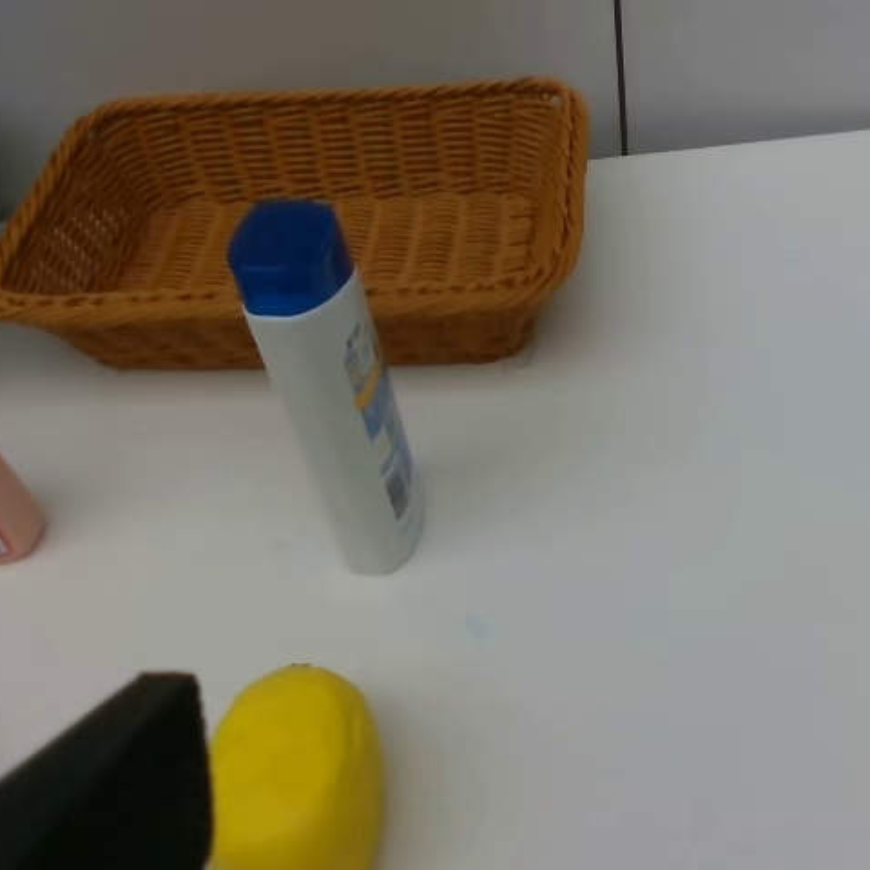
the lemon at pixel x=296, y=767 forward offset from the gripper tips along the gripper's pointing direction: 0.191 metres
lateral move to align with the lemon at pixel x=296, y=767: left 0.086 metres
